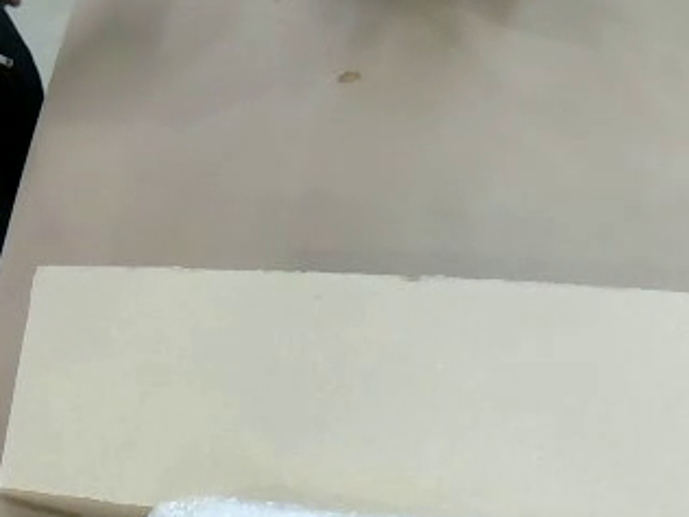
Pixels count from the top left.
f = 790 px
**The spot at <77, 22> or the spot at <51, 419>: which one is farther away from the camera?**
The spot at <77, 22>.

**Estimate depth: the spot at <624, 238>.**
Around 0.493 metres.

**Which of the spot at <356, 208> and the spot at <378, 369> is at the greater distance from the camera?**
The spot at <356, 208>.

